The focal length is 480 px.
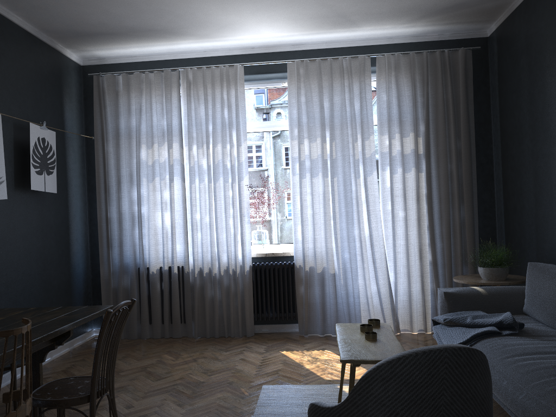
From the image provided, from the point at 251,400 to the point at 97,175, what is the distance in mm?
3012

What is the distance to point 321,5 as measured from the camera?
4128 millimetres

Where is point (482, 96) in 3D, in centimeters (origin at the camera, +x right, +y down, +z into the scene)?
(208, -122, 490)

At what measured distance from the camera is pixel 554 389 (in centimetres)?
208

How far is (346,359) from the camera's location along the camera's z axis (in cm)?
219

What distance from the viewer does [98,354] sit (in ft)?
7.41

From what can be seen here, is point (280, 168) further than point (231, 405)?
Yes

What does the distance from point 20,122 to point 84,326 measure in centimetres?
218

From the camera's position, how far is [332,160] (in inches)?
189

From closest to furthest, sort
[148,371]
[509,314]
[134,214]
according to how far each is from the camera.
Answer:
[509,314]
[148,371]
[134,214]

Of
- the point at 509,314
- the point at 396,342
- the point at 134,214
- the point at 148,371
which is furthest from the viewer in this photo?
the point at 134,214

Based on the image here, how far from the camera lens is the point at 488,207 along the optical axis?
193 inches

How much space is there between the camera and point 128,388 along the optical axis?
11.5 ft

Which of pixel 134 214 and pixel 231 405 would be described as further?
pixel 134 214

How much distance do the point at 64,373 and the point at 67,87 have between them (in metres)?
2.81

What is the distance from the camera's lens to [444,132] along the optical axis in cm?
472

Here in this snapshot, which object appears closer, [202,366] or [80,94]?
[202,366]

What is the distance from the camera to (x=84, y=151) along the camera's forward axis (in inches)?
206

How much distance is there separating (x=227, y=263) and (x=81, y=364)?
1.62 metres

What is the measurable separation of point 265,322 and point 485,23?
3.71 meters

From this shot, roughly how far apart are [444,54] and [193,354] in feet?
12.3

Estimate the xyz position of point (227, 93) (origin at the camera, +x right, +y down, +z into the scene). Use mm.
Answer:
(-516, -1246, 4896)

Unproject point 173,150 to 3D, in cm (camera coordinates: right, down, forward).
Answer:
(-109, -69, 501)
